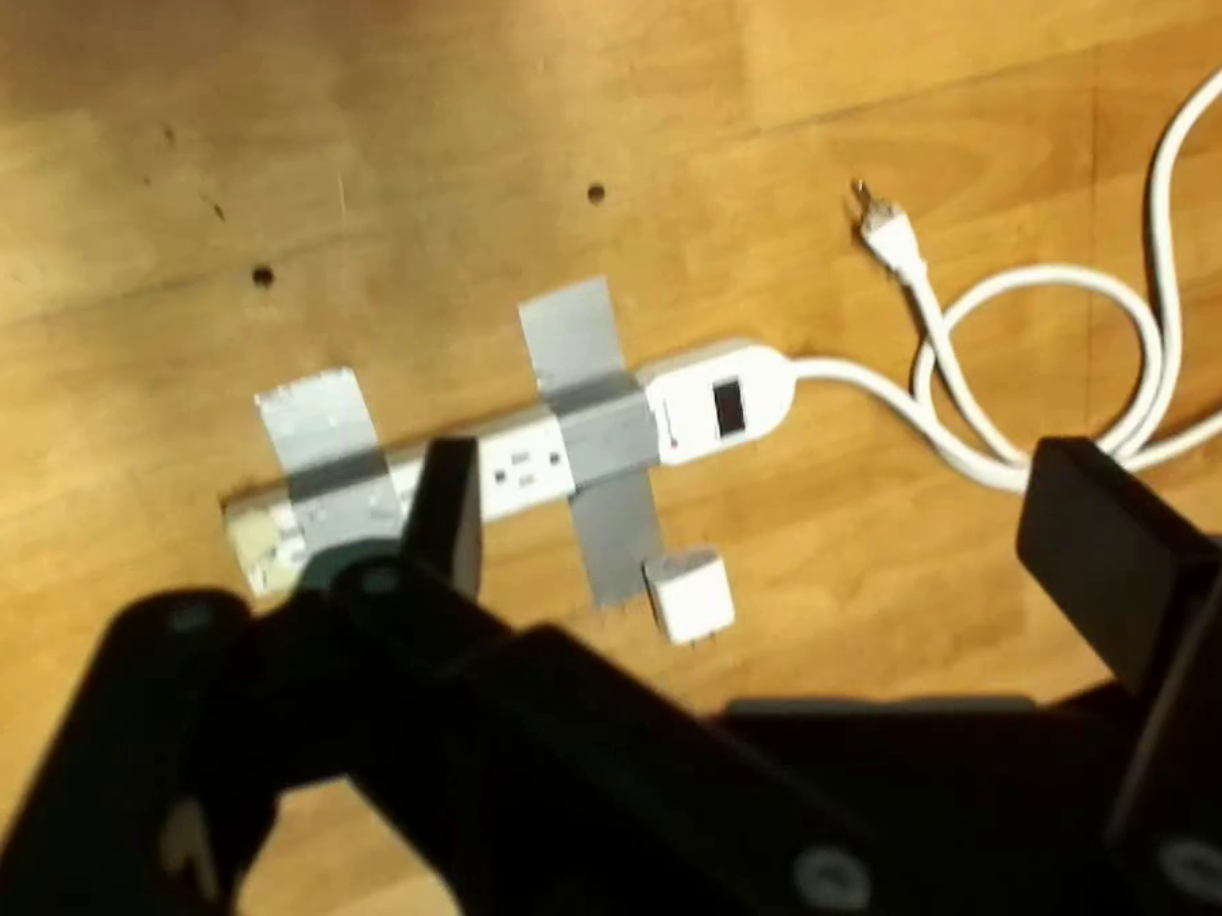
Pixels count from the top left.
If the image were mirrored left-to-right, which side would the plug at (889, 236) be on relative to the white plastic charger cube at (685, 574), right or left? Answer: left
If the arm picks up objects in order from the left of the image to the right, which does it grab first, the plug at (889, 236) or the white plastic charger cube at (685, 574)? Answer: the white plastic charger cube
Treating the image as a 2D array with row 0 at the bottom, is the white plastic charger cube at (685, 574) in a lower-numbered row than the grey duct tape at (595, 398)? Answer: yes
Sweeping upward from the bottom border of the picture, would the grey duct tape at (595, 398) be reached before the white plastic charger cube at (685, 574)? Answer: no
